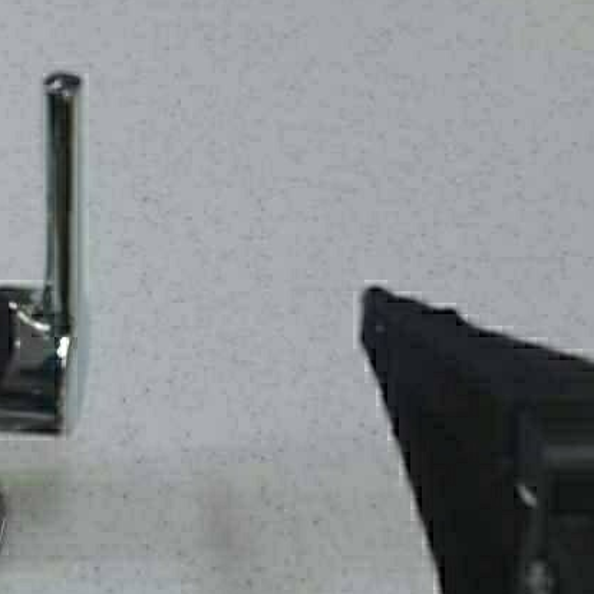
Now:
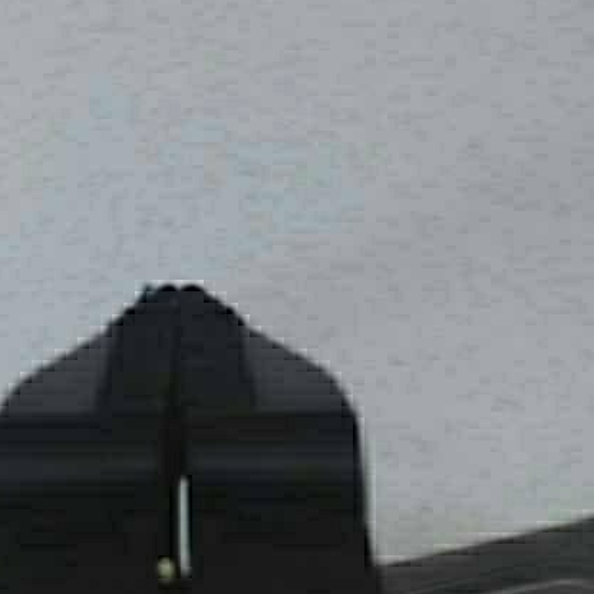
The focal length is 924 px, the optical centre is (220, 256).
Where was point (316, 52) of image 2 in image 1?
[582, 264]
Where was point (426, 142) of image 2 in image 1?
out of view
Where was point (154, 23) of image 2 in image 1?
[447, 179]
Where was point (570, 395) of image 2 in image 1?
out of view
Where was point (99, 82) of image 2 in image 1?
[387, 210]
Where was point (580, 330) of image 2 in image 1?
out of view
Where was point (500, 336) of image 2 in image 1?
out of view
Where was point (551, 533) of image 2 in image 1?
out of view
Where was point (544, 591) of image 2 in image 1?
out of view
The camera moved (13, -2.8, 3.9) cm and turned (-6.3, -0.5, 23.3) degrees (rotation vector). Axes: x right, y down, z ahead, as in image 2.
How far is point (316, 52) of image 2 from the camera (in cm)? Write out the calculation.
Match in image 1: (582, 264)
Lens distortion: small
With the camera's turn undone = (582, 264) rotated by (6.3, 0.5, -23.3) degrees = (549, 16)
Disparity in x = 549 − 316 = 233 px
Pixels from centre = 549 − 220 = 329 px
Depth = (focal length × move right − pixels from centre × move ahead) / disparity = (924 × 13 − 329 × 3.9) / 233 = (12012 − 1283.1) / 233 = 10728.9 / 233 = 46.0 cm
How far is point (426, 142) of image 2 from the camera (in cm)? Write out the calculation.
Match in image 1: out of view, so can't triangulate
Depth ≈ 42.4 cm
